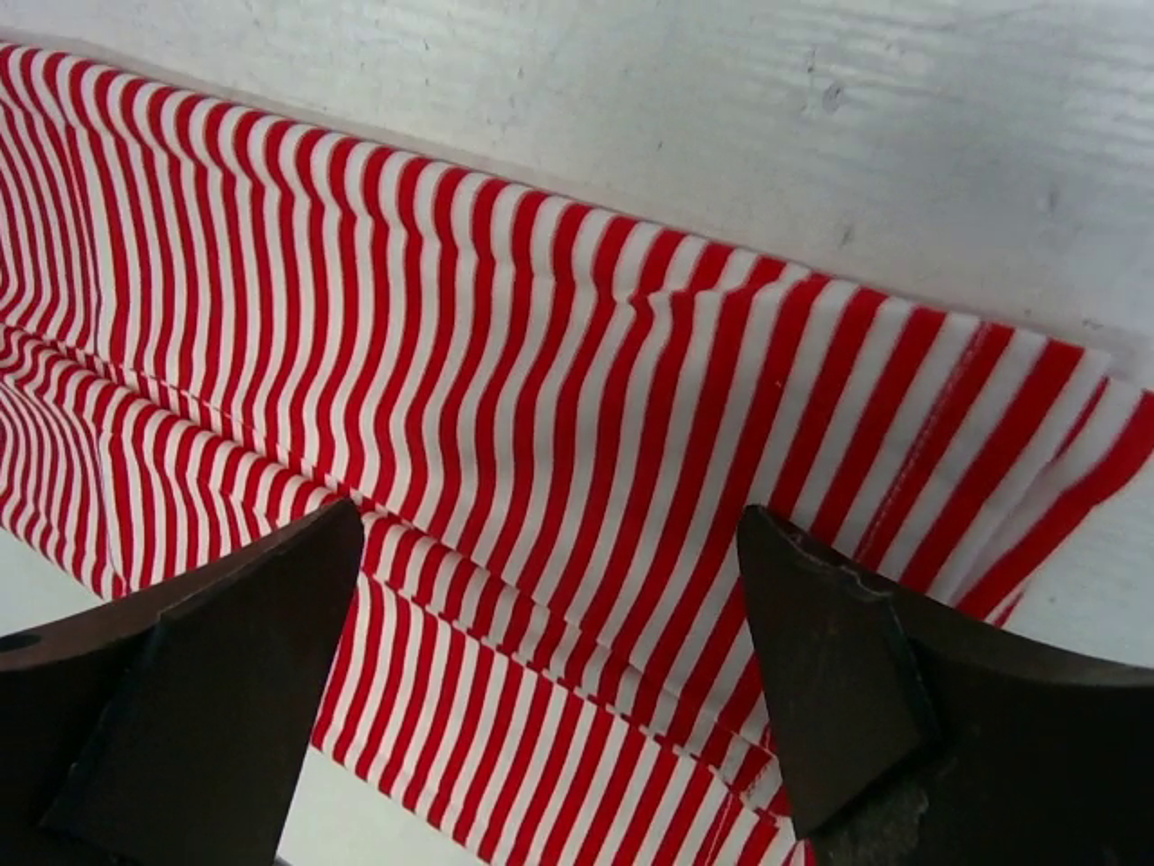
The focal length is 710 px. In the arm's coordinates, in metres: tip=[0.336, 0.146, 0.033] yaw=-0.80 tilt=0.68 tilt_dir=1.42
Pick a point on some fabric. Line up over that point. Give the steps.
Fabric: at (265, 316)
Where the gripper would land: (575, 498)
Gap right in the picture: about -0.092 m
Gap up in the picture: about 0.033 m
Picture right, in the arm's axes = (cos(yaw), sin(yaw)) = (cos(-0.80), sin(-0.80)) = (0.697, -0.717)
Picture up, in the arm's axes = (-sin(yaw), cos(yaw)) = (0.717, 0.697)
Move = gap right * picture right + gap up * picture up = -0.092 * (0.697, -0.717) + 0.033 * (0.717, 0.697) = (-0.040, 0.089) m
Goal = tip + move = (0.336, 0.146) + (-0.040, 0.089) = (0.296, 0.235) m
Distance to move = sqrt((-0.040)^2 + 0.089^2) = 0.098 m
Lined up before the move (within 0.02 m)? 0.098 >= 0.02, so no
